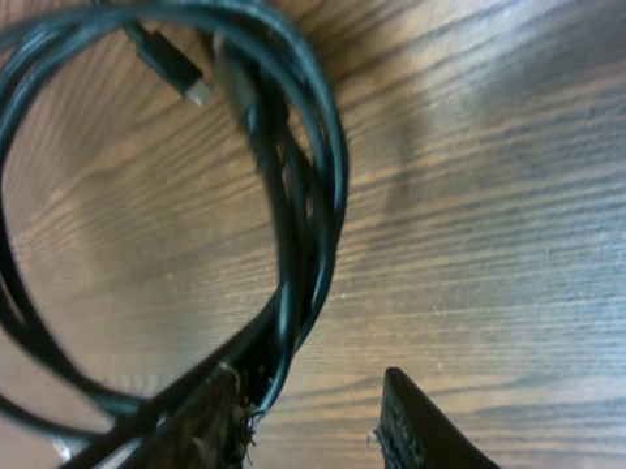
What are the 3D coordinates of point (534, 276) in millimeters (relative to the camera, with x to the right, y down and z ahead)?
(73, 14, 138)

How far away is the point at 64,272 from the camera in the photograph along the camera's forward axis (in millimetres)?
364

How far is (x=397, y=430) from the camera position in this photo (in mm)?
77

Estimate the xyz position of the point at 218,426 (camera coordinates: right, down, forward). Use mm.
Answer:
(-15, 31, 69)

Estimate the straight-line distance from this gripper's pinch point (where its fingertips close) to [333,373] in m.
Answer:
0.134

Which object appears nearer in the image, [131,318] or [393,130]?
[393,130]

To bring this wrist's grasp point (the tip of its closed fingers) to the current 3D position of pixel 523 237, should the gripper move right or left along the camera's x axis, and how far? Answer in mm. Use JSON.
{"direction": "right", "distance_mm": 66}

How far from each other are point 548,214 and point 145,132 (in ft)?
0.602

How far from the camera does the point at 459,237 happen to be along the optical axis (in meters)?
0.146

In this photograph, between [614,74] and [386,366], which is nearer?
[614,74]

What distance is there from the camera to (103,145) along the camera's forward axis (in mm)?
238

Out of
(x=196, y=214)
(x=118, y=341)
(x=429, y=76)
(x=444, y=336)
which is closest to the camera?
(x=429, y=76)

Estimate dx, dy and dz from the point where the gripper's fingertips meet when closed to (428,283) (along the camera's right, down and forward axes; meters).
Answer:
(0.043, -0.016, 0.067)

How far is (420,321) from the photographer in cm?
17.3

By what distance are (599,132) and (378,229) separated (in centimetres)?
7.8

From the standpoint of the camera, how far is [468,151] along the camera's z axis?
13.0 cm

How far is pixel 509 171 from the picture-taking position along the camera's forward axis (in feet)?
0.415

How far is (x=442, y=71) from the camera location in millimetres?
123

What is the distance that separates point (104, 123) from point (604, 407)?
0.259m

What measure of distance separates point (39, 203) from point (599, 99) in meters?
0.357

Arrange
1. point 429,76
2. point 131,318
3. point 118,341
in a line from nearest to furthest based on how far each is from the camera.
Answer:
point 429,76 → point 131,318 → point 118,341

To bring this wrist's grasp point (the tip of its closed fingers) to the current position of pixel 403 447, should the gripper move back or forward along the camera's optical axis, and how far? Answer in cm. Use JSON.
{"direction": "back", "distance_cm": 2.1}

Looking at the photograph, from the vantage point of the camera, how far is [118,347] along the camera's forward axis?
0.379 metres

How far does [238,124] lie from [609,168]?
5.18 inches

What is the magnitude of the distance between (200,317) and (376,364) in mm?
124

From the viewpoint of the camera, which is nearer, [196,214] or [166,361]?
[196,214]

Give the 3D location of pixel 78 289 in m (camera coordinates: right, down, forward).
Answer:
(-0.201, 0.048, 0.365)
